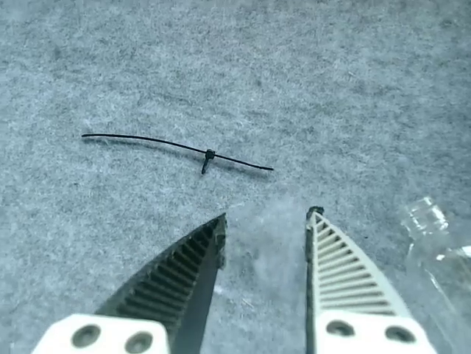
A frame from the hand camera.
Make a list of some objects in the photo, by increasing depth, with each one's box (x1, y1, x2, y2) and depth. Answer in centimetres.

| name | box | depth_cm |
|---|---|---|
| clear plastic bottle | [401, 197, 471, 354] | 15.6 |
| black zip tie | [82, 133, 274, 174] | 17.6 |

